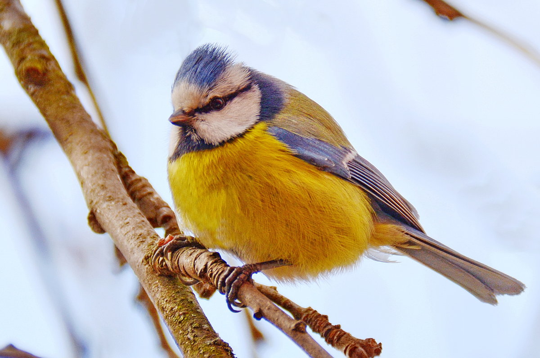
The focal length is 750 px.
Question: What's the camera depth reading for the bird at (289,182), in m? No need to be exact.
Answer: 0.20m

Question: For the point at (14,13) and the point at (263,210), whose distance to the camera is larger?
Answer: the point at (14,13)

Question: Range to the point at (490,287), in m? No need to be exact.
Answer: 0.22m

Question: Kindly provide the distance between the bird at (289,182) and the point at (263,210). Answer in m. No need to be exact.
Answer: 0.01m

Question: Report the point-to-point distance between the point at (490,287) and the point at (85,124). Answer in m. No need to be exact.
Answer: 0.13m

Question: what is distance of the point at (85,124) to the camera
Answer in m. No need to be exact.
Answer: 0.22m

